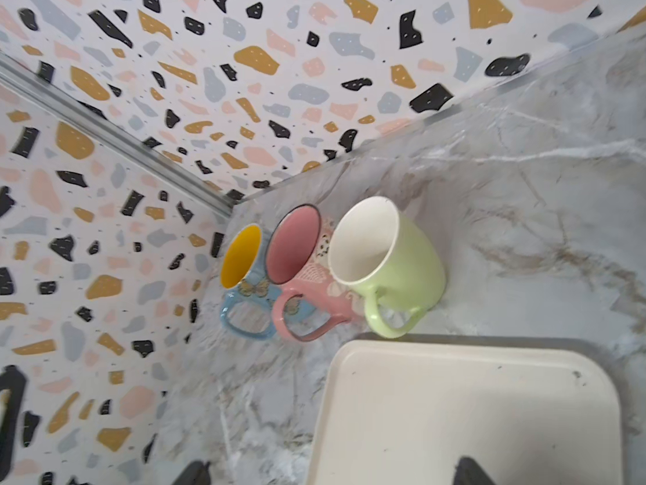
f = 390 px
If a right-to-left scan line sweeps across the photo, does it pass the gripper before or after the pale green mug?

After.

If the gripper pushed the pale green mug sideways away from itself, which way would the pale green mug slide, right or left, from the camera's view?

Right.

